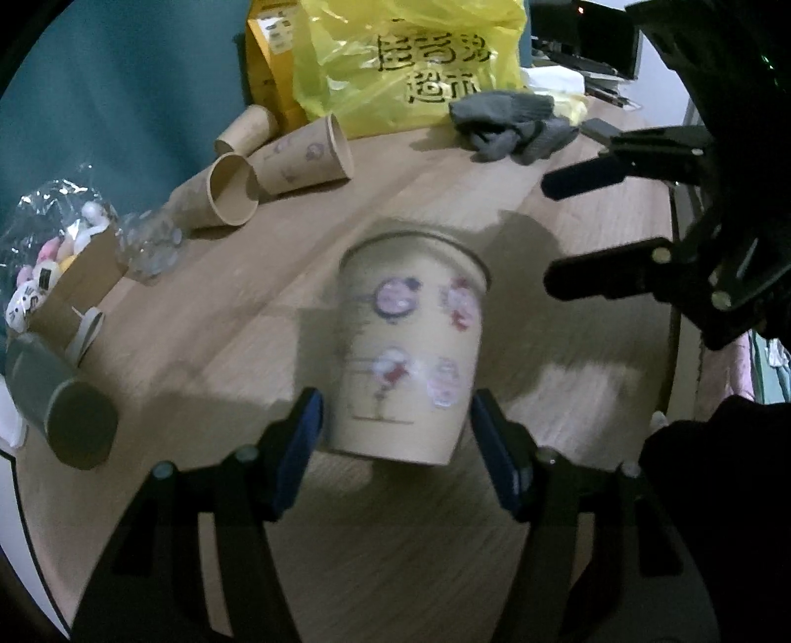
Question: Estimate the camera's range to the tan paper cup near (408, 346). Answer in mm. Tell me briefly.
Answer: Somewhere near 99 millimetres.

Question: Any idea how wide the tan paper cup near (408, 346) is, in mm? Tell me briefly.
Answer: Around 55 millimetres across.

